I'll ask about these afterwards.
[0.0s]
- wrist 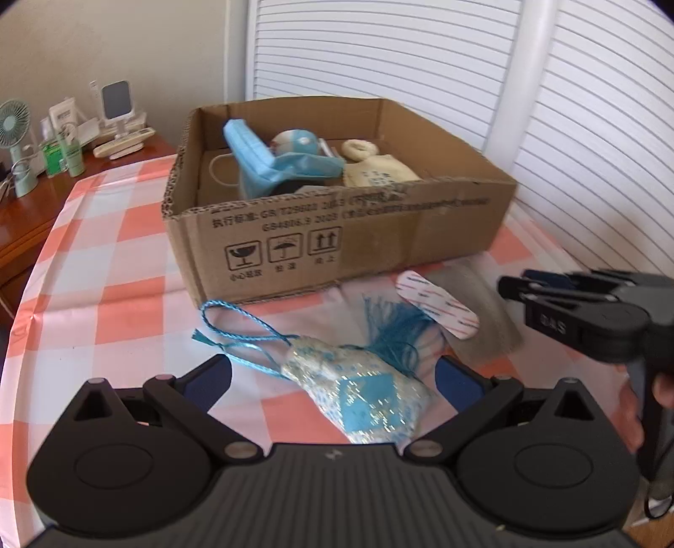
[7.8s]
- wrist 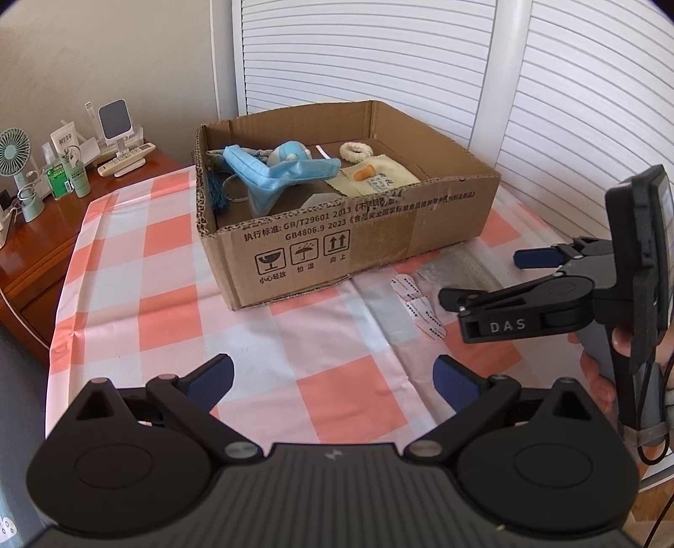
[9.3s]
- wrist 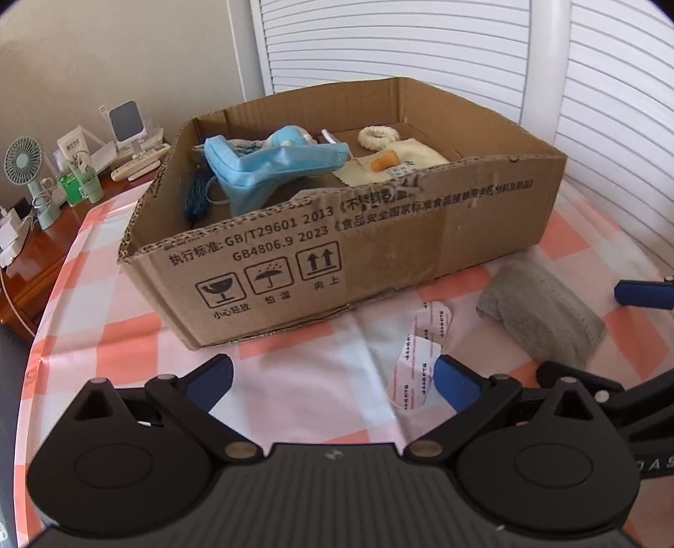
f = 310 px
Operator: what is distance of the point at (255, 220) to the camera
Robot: 12.1 cm
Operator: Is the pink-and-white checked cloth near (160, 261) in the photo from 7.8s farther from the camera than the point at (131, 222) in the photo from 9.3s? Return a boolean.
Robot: true
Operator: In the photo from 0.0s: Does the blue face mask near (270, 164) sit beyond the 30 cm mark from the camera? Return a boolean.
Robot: false
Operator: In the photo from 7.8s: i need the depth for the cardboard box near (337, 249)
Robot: 22.9 cm
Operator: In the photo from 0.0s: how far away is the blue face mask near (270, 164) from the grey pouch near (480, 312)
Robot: 18.6 cm
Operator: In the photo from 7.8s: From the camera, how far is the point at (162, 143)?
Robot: 79.3 cm
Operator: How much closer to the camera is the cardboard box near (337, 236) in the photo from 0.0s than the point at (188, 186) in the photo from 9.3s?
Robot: 5.0 cm
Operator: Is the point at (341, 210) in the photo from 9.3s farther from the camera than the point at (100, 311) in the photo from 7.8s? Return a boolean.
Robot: false
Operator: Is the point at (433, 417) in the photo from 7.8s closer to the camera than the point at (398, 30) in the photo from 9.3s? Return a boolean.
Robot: true
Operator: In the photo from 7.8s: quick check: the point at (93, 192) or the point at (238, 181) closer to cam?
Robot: the point at (238, 181)
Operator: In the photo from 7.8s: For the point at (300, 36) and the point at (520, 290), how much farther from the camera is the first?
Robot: 39.4 cm
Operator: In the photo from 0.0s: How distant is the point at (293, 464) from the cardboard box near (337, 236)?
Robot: 14.9 cm
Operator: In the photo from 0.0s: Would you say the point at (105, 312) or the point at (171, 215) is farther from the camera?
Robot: the point at (105, 312)
